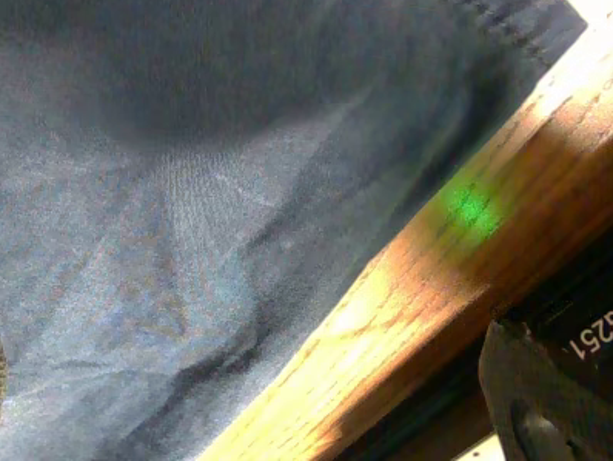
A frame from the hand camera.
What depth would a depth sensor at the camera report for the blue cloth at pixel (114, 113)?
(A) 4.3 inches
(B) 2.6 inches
A
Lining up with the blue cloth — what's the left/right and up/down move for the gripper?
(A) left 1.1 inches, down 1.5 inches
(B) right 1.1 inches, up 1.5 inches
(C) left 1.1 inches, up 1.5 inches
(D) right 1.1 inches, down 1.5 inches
C
